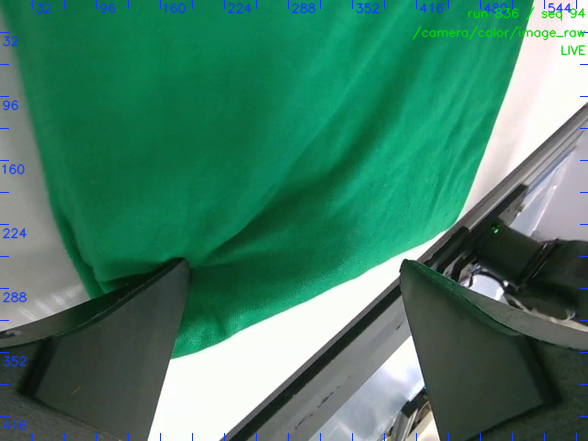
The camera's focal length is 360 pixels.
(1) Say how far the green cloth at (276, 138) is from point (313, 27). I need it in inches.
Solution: 1.7
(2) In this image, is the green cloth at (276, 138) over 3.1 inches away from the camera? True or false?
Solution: True.
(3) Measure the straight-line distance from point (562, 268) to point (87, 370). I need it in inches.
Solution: 18.0
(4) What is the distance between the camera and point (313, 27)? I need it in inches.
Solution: 5.0
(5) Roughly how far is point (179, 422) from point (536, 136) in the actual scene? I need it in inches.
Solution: 18.5
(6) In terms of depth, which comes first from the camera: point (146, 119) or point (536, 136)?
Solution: point (146, 119)
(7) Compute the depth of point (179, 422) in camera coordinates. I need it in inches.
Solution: 8.7
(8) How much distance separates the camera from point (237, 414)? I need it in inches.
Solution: 10.7
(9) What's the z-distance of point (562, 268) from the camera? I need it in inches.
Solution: 14.9
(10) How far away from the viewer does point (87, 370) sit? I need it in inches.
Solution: 3.1
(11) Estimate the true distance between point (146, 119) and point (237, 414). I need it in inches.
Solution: 9.5
